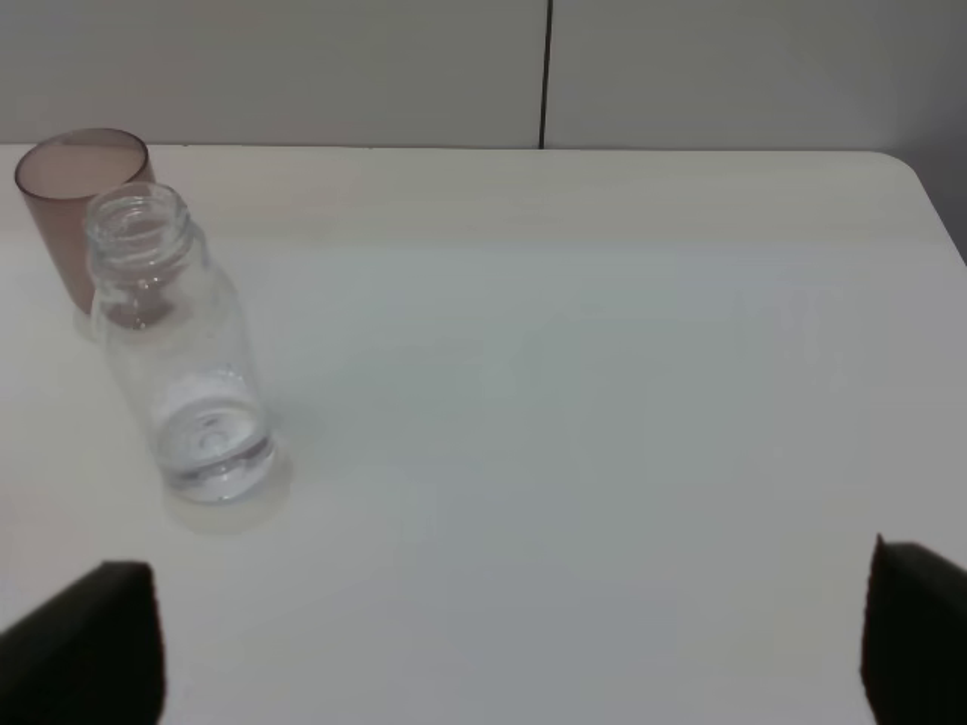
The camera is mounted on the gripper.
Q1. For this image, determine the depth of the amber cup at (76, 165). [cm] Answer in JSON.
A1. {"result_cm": 50.8}

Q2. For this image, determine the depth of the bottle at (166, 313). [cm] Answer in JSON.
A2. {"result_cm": 38.4}

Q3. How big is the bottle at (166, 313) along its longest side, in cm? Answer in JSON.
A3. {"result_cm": 15.6}

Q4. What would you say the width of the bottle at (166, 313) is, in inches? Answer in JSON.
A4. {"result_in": 2.3}

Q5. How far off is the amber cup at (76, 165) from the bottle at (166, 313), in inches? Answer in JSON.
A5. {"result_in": 7.0}

